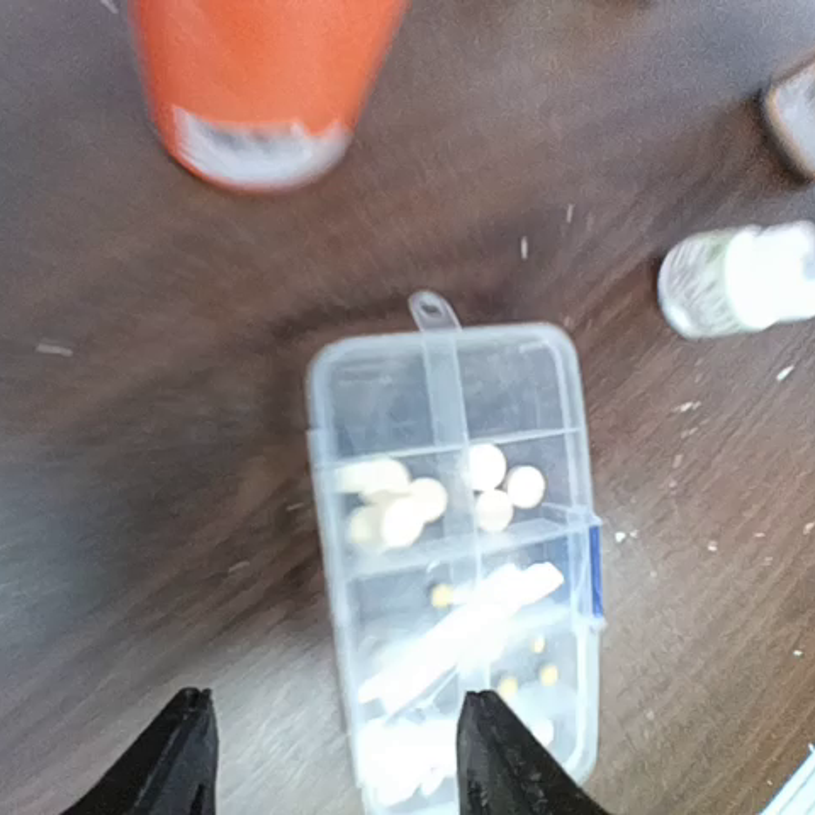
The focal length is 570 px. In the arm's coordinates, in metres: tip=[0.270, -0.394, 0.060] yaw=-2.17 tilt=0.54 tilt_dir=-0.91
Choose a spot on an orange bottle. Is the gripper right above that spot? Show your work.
Orange bottle: pixel (258, 84)
Spot straight below the gripper: (306, 645)
Gap right in the image ≈ -0.016 m
Gap up in the image ≈ 0.115 m
Image right, in the arm's axes = (cos(yaw), sin(yaw)) = (cos(-2.17), sin(-2.17)) = (-0.564, -0.826)
Image up, in the arm's axes = (-sin(yaw), cos(yaw)) = (0.826, -0.564)
Move = gap right × image right + gap up × image up = -0.016 × (-0.564, -0.826) + 0.115 × (0.826, -0.564) = (0.104, -0.052) m
Target = tip + move = (0.270, -0.394) + (0.104, -0.052) = (0.374, -0.446) m
Distance to move = √(0.104² + (-0.052)²) = 0.116 m
Lined up (within 0.02 m)? 0.116 ≥ 0.02, so no
